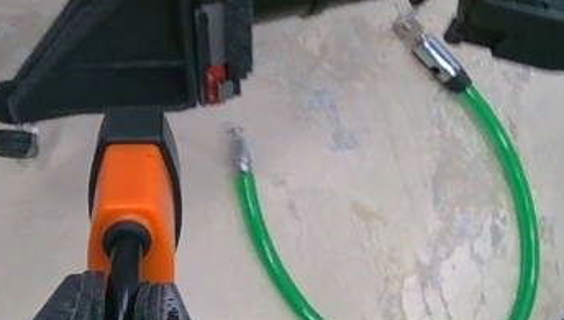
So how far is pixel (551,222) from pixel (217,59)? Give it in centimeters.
48.9cm.
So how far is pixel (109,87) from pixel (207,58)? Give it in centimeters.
4.7cm.
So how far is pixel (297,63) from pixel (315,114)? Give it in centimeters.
4.4cm.
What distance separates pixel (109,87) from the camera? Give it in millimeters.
305mm.
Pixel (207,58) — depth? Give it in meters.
0.296m.
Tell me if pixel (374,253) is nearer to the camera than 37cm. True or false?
False.
